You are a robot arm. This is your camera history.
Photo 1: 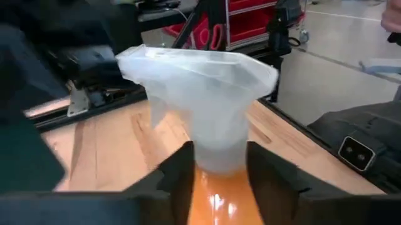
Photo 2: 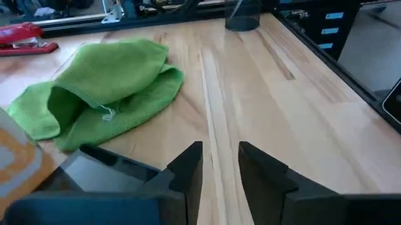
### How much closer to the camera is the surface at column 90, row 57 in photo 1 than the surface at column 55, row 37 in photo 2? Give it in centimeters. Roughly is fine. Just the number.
42

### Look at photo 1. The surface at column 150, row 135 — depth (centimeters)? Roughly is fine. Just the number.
48

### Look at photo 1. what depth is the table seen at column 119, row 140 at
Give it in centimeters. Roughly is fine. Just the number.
48

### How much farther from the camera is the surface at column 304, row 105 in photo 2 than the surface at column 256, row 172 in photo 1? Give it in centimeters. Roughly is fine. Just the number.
20

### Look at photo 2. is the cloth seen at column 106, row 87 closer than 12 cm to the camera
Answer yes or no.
no

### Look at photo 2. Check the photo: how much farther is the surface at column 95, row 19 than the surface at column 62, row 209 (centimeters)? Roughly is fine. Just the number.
57

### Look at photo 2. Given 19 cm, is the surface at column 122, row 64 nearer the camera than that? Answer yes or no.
no

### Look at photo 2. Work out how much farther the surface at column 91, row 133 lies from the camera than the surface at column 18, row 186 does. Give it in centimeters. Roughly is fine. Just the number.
8

